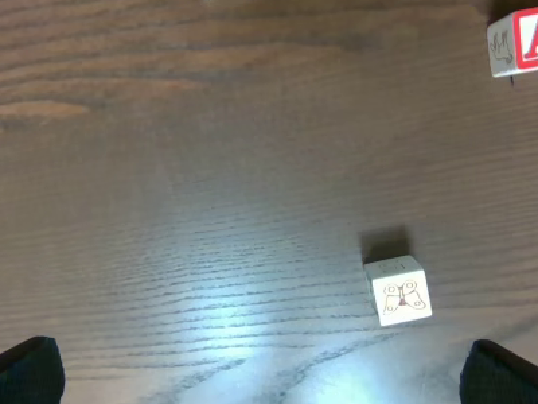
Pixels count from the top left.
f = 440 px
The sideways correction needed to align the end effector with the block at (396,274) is 0.079 metres right.
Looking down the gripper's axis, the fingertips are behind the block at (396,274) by 0.135 metres.
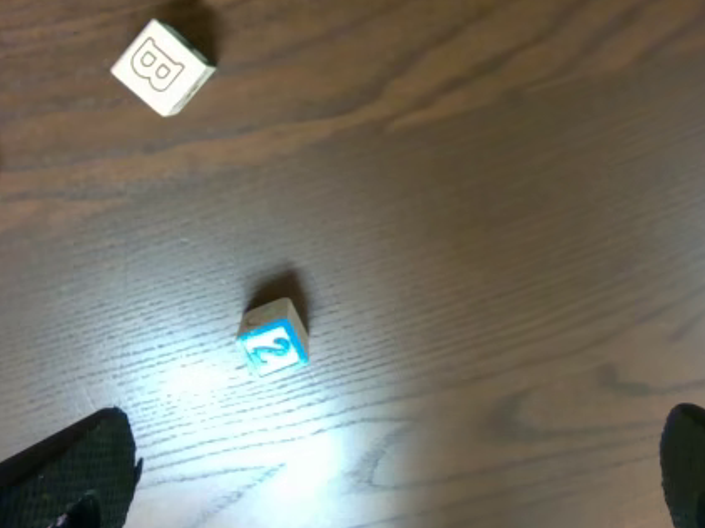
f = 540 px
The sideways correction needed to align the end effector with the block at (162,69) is 0.101 metres left.
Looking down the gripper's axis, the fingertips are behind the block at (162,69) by 0.176 metres.
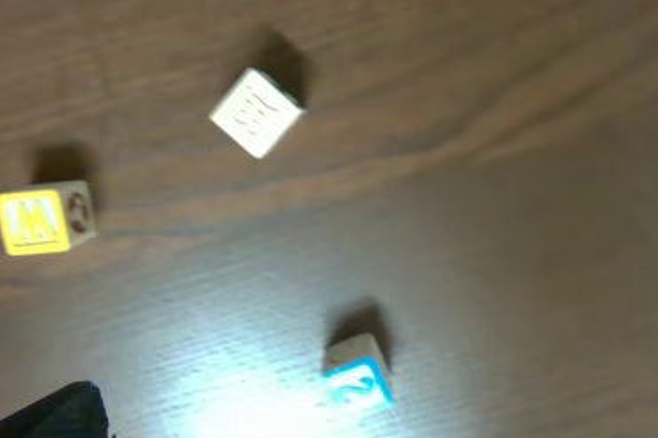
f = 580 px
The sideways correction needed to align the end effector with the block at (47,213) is 0.159 metres left.
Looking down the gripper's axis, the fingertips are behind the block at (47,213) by 0.175 metres.
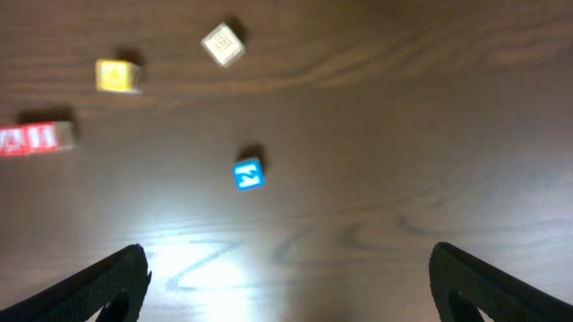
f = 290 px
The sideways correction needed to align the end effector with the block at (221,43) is 0.068 metres left.
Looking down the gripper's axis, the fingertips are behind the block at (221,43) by 0.261 metres.
